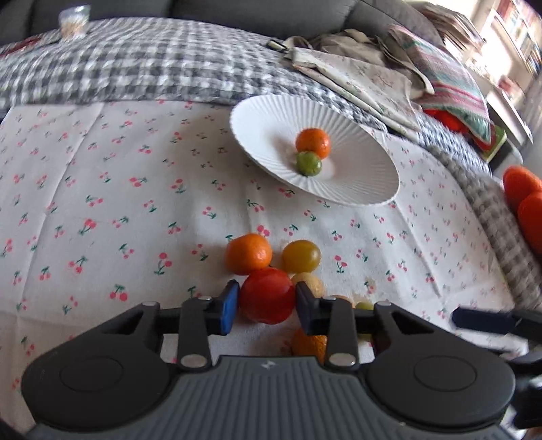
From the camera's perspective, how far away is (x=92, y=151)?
0.727 ft

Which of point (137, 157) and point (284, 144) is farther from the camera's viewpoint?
point (284, 144)

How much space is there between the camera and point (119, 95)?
27.4 cm

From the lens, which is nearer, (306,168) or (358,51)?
(306,168)

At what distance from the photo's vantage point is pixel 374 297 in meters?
0.212

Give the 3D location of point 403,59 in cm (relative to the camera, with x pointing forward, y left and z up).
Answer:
(54.1, -40.3, 50.0)

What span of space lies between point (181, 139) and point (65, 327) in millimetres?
229

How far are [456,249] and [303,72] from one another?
387 mm

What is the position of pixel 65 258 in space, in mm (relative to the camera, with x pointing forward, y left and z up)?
(151, 160, -24)

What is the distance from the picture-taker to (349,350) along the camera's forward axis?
0.212ft

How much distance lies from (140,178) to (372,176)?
0.265 m

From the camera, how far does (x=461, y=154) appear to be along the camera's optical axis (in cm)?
54.0

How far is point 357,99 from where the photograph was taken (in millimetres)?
409

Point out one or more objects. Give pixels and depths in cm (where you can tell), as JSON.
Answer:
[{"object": "orange mandarin", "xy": [249, 253], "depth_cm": 17.3}, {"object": "yellow-green tomato", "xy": [301, 256], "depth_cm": 19.7}, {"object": "pale round fruit", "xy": [310, 282]}, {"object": "red tomato", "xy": [267, 295], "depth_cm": 13.8}]

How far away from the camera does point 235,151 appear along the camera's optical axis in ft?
0.917

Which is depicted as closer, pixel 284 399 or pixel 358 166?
pixel 284 399

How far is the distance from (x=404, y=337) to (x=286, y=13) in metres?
0.889

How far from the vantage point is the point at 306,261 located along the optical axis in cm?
19.6
